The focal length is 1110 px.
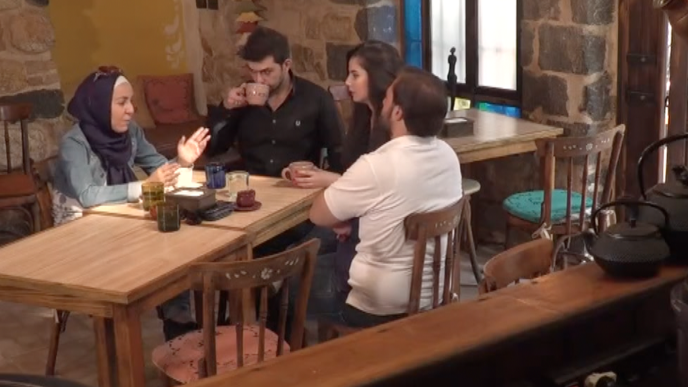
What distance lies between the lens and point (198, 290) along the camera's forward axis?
2938 mm

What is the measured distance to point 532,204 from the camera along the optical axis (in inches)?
176

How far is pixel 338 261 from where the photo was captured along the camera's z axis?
358cm

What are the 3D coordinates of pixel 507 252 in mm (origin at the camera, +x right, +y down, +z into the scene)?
(397, 142, 2661)

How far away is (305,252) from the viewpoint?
2.83 meters

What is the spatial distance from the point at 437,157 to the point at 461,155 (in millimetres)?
1180

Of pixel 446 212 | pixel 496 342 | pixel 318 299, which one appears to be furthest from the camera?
pixel 318 299

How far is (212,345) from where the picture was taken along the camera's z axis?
2.73m

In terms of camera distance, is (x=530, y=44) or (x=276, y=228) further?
(x=530, y=44)

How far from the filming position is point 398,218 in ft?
10.6

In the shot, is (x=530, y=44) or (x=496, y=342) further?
(x=530, y=44)

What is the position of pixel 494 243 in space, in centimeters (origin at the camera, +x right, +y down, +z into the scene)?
(74, 25, 542)

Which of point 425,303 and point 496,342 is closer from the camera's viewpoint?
point 496,342

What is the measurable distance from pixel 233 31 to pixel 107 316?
3.94 meters

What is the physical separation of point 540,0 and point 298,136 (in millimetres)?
1312

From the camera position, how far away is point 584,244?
6.86ft

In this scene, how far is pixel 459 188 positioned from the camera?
3.40m

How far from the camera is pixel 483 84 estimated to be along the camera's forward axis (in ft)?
17.5

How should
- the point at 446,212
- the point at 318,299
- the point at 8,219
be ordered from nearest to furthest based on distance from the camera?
the point at 446,212 → the point at 318,299 → the point at 8,219

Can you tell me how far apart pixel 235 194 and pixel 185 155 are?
326mm

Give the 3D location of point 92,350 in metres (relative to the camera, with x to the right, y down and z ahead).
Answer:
(-0.98, 0.61, 4.37)

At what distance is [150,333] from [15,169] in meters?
1.97

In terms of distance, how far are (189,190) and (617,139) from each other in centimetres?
167
